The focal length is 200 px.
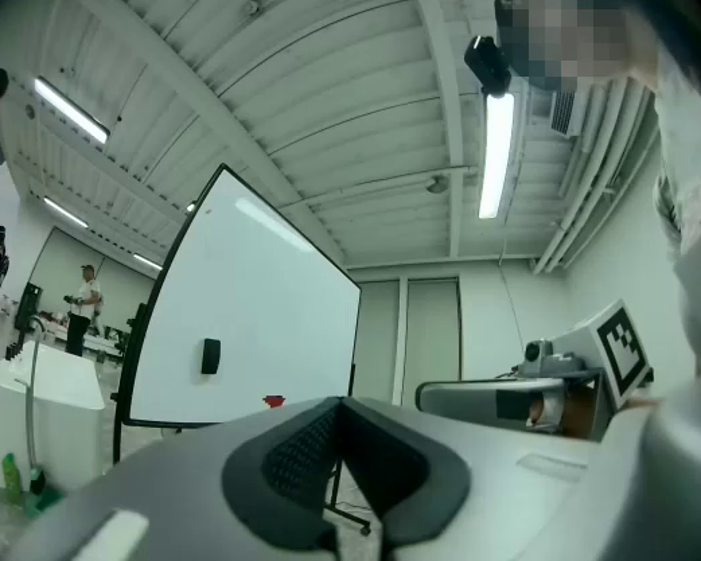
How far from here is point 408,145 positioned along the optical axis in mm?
1576

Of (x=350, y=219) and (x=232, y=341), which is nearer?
(x=232, y=341)

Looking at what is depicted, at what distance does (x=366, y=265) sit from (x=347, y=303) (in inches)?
67.79

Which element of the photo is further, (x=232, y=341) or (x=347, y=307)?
(x=347, y=307)

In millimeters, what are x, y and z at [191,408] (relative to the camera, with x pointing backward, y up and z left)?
(-420, -358, 457)

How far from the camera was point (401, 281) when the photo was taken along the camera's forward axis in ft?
9.445

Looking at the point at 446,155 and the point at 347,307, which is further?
the point at 446,155

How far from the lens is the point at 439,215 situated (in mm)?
2223

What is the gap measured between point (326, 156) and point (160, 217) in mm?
3109

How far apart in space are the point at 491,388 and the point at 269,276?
0.794 m

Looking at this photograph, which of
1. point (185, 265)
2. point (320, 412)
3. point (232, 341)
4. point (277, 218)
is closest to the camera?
point (320, 412)

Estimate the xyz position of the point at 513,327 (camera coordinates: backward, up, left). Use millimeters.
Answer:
(-2079, -534, -2003)

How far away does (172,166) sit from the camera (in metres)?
1.764

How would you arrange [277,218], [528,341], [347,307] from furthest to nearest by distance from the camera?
[528,341]
[347,307]
[277,218]

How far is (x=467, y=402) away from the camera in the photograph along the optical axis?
3.91 inches

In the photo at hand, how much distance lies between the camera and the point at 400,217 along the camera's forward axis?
233.2 centimetres

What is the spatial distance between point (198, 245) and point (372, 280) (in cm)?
263.3

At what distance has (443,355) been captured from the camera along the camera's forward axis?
7.762ft

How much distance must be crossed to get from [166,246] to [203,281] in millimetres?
4784

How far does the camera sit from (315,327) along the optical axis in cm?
98.6

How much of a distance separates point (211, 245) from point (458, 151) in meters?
1.701

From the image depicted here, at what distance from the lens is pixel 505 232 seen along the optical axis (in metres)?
2.223

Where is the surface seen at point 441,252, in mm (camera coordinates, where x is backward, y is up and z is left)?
(-2627, 395, -1231)
